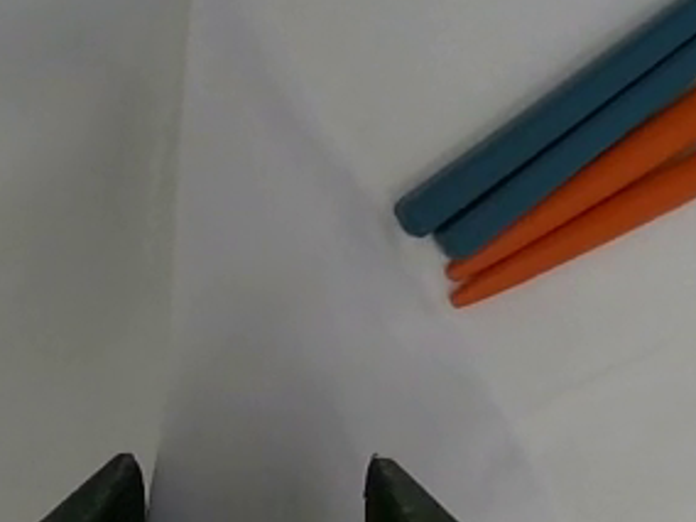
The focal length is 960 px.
### From this vantage point, how far off is the spot at (658,91)?
The depth is 17.7 centimetres.

### what depth is the spot at (537,150) at
Looks like 17.0 centimetres.

### Distance of the spot at (199,77) from the lens?
The spot at (199,77) sits about 15.9 centimetres away.

### Distance of the spot at (376,238) from the lens?
The depth is 17.0 centimetres.

### Is the spot at (574,3) nearer than 14 centimetres to the camera or not?
Nope.

### How far is the spot at (192,346) from me, looking through this camera?
The spot at (192,346) sits about 16.3 centimetres away.

### If you measured straight from the spot at (376,238) to the spot at (658,91) with a ruler, what would you get?
roughly 5.6 centimetres

